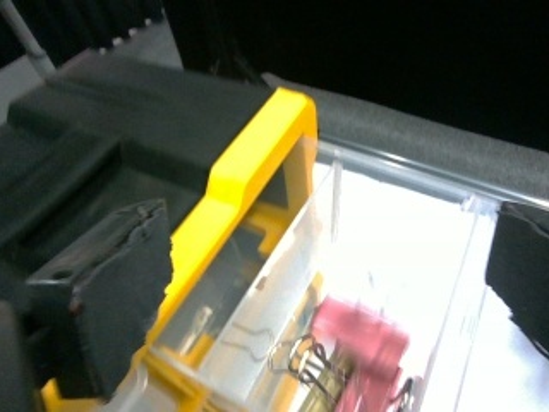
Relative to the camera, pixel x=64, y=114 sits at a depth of 19.2 cm.
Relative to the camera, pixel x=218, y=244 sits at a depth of 14.7 cm.
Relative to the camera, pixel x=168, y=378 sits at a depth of 16.5 cm.
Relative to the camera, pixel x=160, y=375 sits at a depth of 16.0 cm.
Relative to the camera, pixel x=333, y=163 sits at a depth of 18.2 cm.
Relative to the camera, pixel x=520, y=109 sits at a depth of 117.2 cm.
